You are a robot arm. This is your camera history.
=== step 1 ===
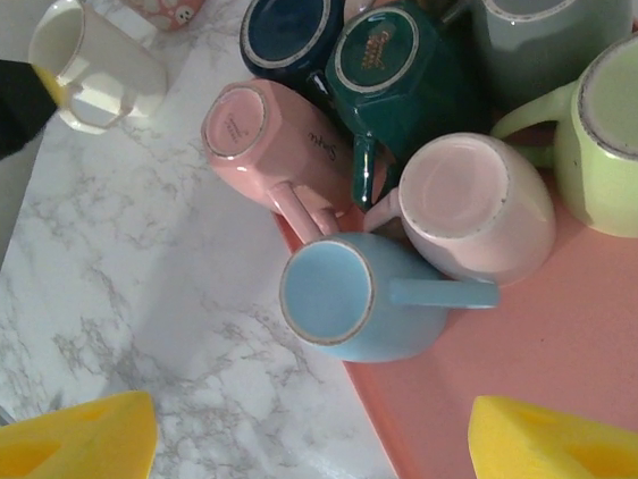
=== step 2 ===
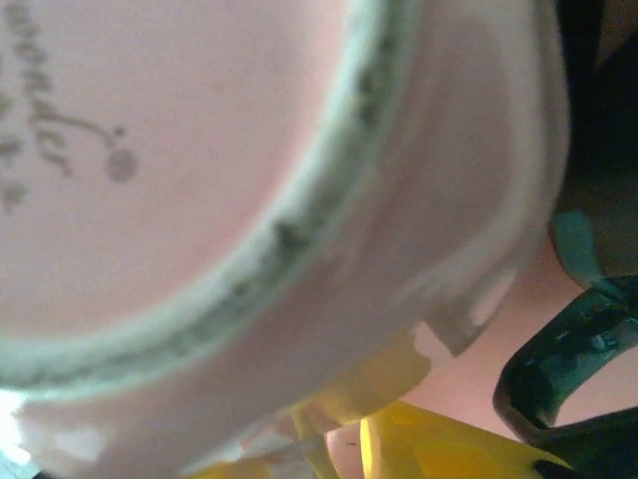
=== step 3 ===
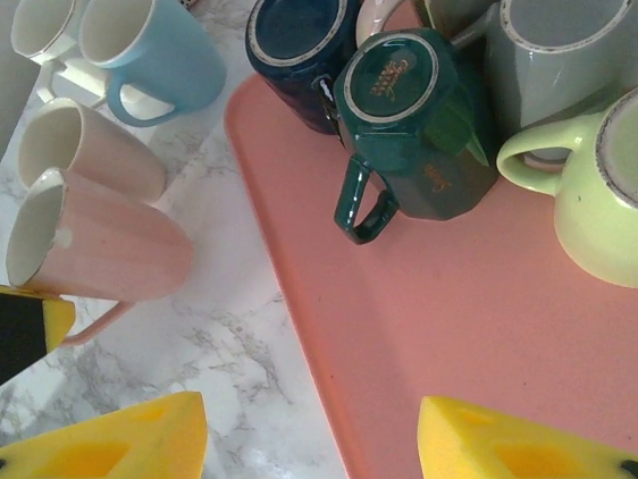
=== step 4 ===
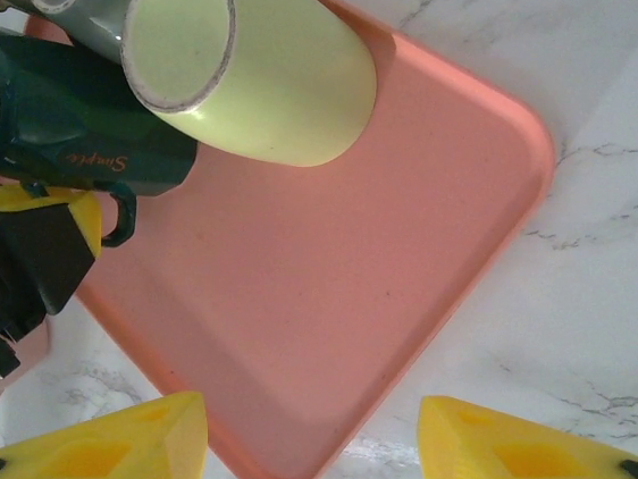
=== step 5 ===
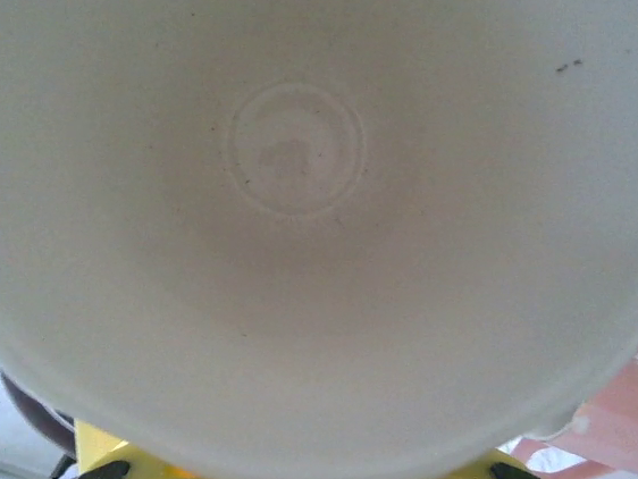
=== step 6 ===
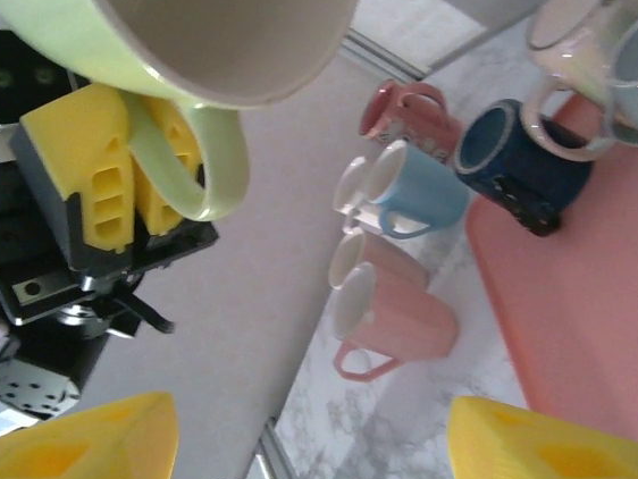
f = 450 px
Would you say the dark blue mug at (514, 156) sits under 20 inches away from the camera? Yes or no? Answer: Yes
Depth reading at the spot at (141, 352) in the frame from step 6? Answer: Roughly 30.4 inches
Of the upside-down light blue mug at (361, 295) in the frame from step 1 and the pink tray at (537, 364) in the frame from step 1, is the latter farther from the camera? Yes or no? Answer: Yes
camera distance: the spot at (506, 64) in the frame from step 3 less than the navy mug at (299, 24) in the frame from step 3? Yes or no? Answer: Yes
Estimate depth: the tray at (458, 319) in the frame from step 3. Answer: Roughly 11.2 inches
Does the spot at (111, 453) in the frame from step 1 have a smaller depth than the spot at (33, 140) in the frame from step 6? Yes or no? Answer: Yes
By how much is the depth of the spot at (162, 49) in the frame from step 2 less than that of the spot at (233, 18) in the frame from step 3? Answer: 15.4 inches
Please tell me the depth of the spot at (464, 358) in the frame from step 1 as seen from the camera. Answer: Roughly 11.5 inches
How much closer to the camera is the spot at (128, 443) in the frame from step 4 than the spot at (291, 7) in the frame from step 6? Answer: 2.2 inches
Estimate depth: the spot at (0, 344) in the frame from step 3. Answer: Roughly 10.0 inches
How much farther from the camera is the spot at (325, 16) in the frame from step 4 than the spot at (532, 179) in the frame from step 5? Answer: 4.7 inches
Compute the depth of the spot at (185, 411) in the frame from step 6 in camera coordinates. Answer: Roughly 31.4 inches
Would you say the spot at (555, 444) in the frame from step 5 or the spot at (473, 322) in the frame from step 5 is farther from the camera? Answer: The spot at (555, 444) in the frame from step 5
